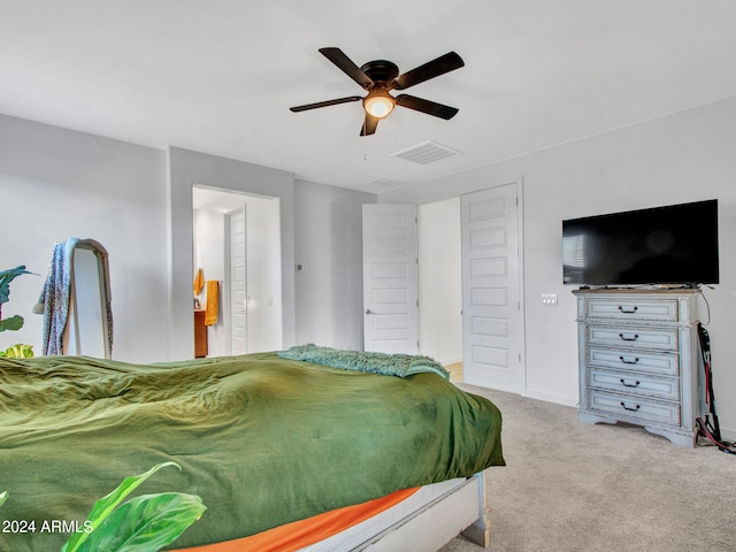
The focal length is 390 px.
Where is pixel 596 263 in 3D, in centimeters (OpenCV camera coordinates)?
(202, -11, 342)

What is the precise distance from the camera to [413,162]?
4367 mm

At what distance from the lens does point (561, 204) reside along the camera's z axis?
3.92m

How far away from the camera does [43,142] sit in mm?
3242

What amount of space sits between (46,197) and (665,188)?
5.21 meters

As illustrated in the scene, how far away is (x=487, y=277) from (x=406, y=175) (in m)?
1.63

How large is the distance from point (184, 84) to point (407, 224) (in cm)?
324

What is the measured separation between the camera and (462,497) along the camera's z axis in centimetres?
168

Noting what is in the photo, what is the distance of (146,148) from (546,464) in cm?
435

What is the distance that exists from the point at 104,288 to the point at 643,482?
4.08 metres

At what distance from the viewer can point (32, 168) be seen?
3184 mm

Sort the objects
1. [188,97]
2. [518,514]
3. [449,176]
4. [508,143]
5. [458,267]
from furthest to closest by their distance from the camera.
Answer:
[458,267] > [449,176] > [508,143] > [188,97] > [518,514]

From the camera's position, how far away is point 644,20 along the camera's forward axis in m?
2.08

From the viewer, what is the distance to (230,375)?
5.92 ft

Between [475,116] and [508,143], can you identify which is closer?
[475,116]

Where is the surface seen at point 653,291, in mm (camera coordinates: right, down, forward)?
(2156, 117, 2918)

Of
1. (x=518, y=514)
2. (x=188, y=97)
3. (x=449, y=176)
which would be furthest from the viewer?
(x=449, y=176)

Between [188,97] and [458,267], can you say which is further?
[458,267]

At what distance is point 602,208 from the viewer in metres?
3.63

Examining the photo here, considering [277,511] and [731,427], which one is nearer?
[277,511]

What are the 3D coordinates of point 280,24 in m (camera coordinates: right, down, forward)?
(-0.47, -1.35, 2.08)

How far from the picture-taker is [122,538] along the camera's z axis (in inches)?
17.8

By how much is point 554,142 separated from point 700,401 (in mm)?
2554
